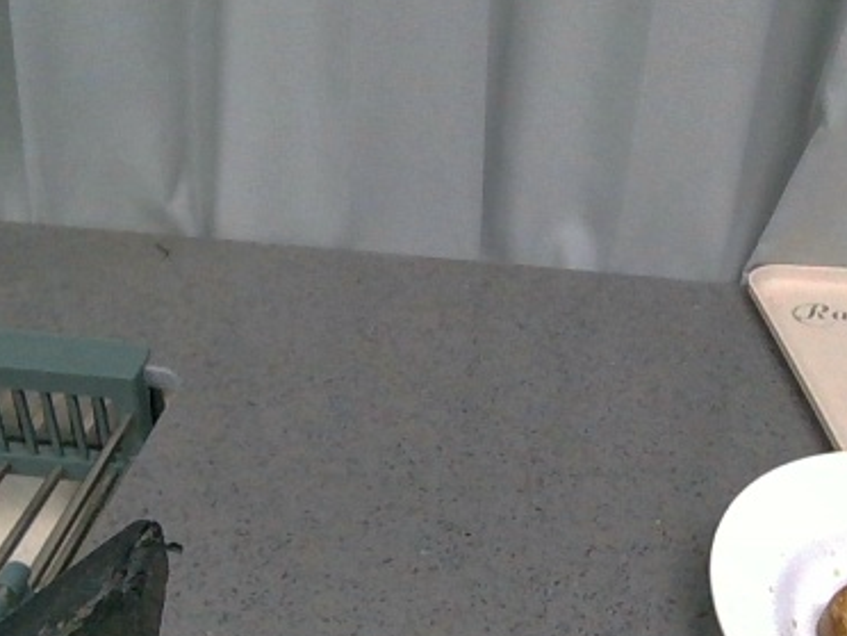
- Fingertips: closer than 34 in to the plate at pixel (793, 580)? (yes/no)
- yes
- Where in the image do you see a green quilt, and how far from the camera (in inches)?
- I can't find the green quilt in this picture.
